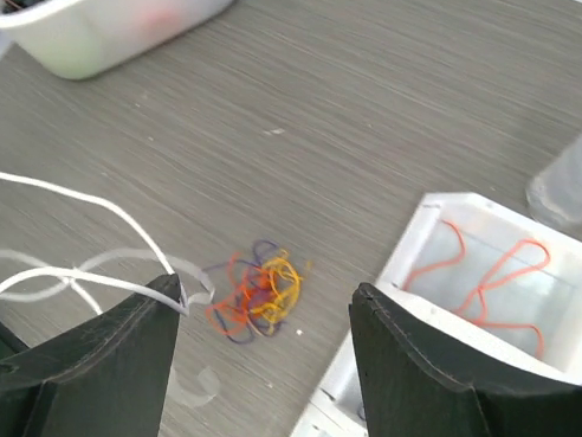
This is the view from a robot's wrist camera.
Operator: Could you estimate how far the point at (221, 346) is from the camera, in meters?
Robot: 0.494 m.
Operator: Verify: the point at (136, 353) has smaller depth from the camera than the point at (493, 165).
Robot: Yes
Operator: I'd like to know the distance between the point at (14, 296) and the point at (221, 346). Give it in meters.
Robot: That's roughly 0.266 m.
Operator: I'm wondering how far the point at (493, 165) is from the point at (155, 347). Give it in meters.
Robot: The distance is about 0.488 m.
